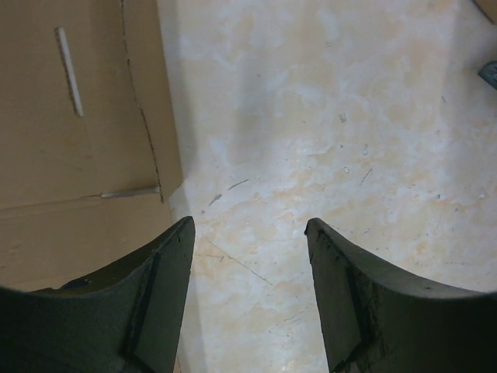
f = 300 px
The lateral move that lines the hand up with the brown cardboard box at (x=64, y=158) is 14.2 centimeters left.
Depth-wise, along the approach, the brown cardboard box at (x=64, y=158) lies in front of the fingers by 7.7 centimeters.
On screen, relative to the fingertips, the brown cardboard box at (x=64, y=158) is higher.
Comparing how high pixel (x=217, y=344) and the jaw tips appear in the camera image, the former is lower.
